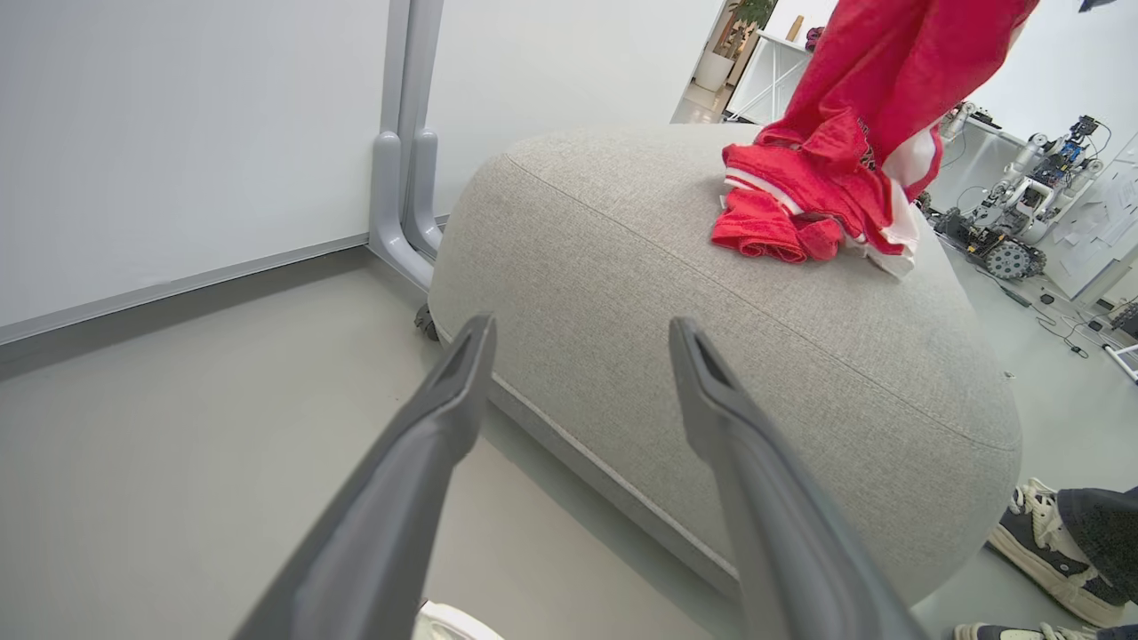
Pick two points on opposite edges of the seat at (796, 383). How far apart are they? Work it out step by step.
Actual size ≈ 50.8 cm
Edges: (510, 147), (985, 540)
Size in the image = sqrt((985 - 510)^2 + (540 - 147)^2) = 617 px
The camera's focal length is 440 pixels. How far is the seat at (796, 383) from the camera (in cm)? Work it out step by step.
Depth = focal length * actual size / size in the image = 440 * 50.8 / 617 = 36.2 cm
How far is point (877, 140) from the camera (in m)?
0.37
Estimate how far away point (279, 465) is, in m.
0.43
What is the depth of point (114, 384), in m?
0.43
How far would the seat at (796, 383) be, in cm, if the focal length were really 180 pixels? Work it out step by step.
Depth = focal length * actual size / size in the image = 180 * 50.8 / 617 = 14.8 cm
